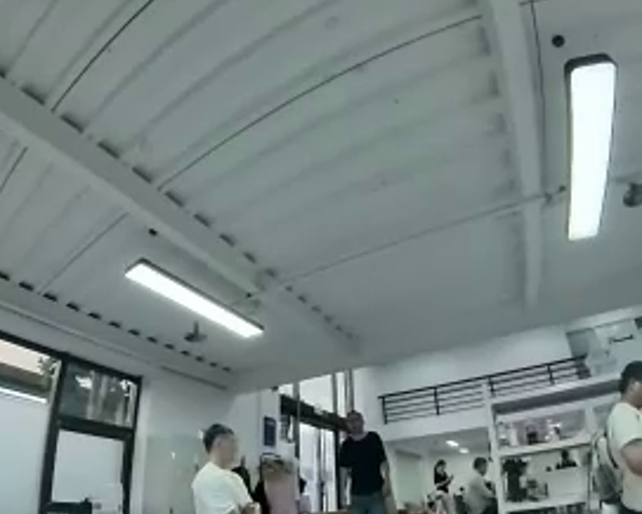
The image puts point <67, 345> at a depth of 3.1 meters.
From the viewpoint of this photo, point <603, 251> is 2.7 meters away.
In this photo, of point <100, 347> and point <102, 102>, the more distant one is point <100, 347>.
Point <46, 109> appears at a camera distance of 1.6 meters.
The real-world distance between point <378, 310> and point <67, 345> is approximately 3.2 meters.
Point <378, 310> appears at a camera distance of 3.5 meters.
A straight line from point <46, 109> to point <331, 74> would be 1.4 meters long.
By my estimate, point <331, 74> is 1.7 meters from the camera.
